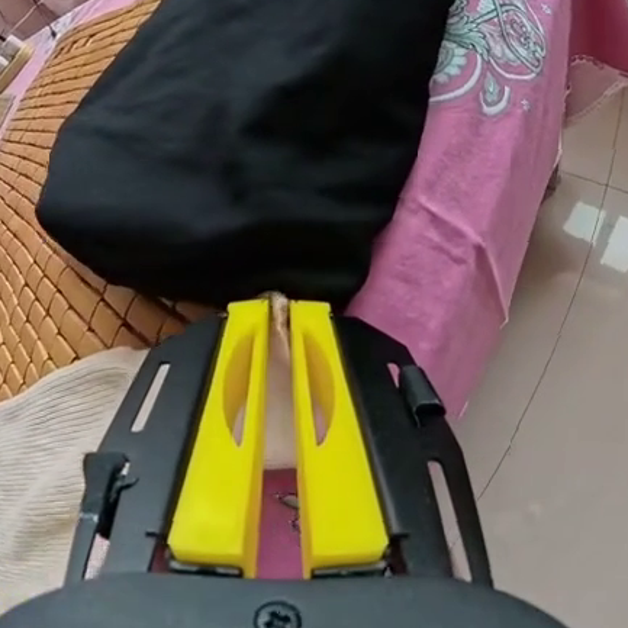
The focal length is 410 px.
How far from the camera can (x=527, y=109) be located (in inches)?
7.27

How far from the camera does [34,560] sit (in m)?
0.245

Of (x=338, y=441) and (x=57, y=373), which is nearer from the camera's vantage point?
(x=338, y=441)

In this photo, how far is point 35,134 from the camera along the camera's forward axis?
50.2 cm

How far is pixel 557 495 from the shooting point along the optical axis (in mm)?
507

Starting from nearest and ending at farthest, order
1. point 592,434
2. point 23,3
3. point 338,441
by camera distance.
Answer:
point 338,441 → point 592,434 → point 23,3

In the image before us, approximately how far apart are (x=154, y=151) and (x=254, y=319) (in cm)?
13.6

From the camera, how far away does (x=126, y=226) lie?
0.580 ft

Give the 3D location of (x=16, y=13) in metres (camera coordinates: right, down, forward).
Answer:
(-1.230, -1.266, 1.128)

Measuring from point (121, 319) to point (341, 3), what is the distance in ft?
0.756

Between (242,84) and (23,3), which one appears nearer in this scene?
(242,84)

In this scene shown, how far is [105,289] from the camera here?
27.2 centimetres

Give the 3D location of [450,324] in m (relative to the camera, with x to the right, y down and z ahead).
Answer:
(0.065, 0.005, 0.188)

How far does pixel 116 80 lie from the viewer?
9.77 inches

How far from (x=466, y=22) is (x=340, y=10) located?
74 mm

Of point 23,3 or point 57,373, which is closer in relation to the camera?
point 57,373

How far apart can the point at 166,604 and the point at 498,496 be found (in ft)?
2.067

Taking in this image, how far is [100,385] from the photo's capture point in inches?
9.58

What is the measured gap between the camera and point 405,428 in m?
0.080

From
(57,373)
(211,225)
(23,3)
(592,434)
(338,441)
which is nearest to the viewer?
(338,441)

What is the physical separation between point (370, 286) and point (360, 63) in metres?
0.102

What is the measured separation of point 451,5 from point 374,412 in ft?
0.701

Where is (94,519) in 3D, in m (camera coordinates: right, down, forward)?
(-0.038, 0.037, 0.060)
